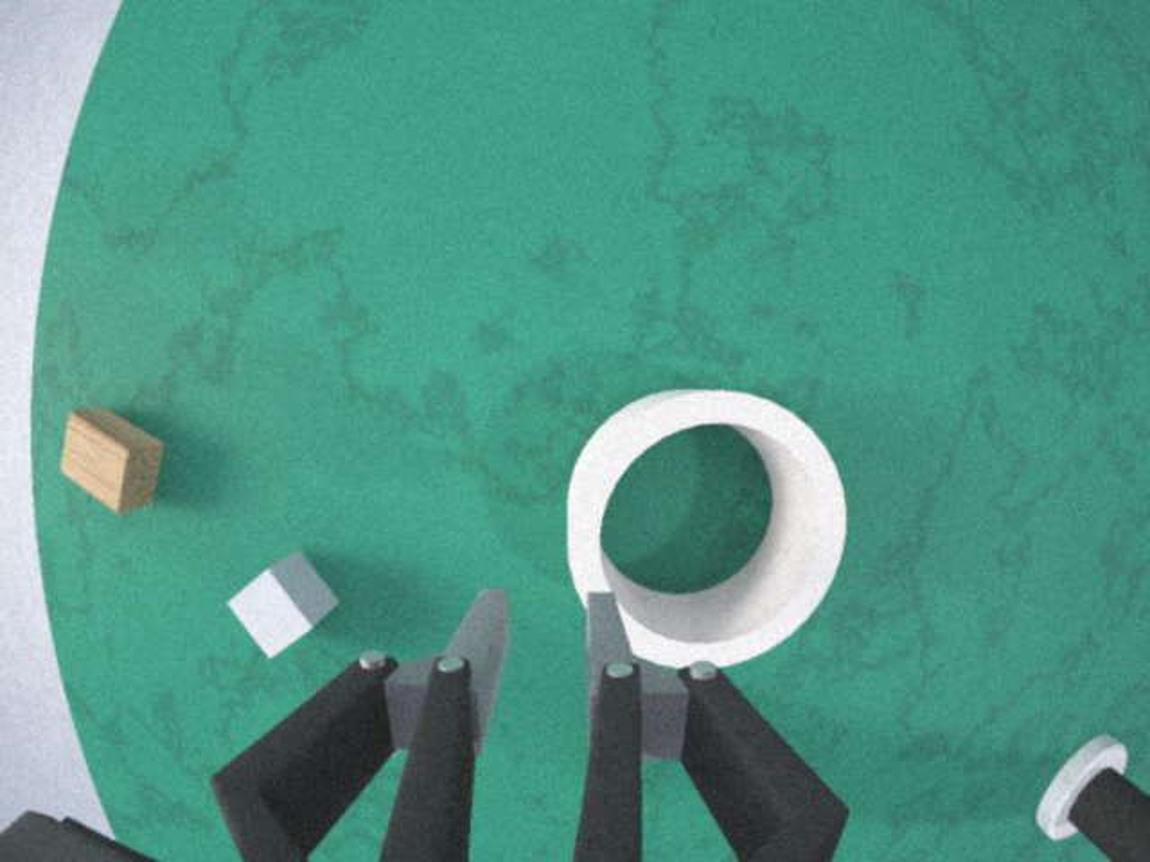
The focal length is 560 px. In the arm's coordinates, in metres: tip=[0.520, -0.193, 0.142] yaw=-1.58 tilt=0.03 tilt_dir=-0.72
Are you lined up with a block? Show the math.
Block: pixel (283, 604)
Where the gripper would land: (554, 531)
Gap right in the image ≈ -0.109 m
Gap up in the image ≈ -0.027 m
Image right, in the arm's axes = (cos(yaw), sin(yaw)) = (cos(-1.58), sin(-1.58)) = (-0.009, -1.000)
Image up, in the arm's axes = (-sin(yaw), cos(yaw)) = (1.000, -0.009)
Move = gap right · image right + gap up · image up = -0.109 · (-0.009, -1.000) + (-0.027) · (1.000, -0.009) = (-0.026, 0.109) m
Goal = tip + move = (0.520, -0.193) + (-0.026, 0.109) = (0.494, -0.084) m
Distance to move = √((-0.026)² + 0.109²) = 0.112 m
Lined up (within 0.02 m)? 0.112 ≥ 0.02, so no
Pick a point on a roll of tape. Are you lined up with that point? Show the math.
Roll of tape: pixel (771, 571)
Where the gripper would land: (554, 531)
Gap right in the image ≈ 0.084 m
Gap up in the image ≈ -0.012 m
Image right, in the arm's axes = (cos(yaw), sin(yaw)) = (cos(-1.58), sin(-1.58)) = (-0.009, -1.000)
Image up, in the arm's axes = (-sin(yaw), cos(yaw)) = (1.000, -0.009)
Move = gap right · image right + gap up · image up = 0.084 · (-0.009, -1.000) + (-0.012) · (1.000, -0.009) = (-0.013, -0.084) m
Goal = tip + move = (0.520, -0.193) + (-0.013, -0.084) = (0.507, -0.277) m
Distance to move = √((-0.013)² + (-0.084)²) = 0.085 m
Lined up (within 0.02 m)? 0.085 ≥ 0.02, so no
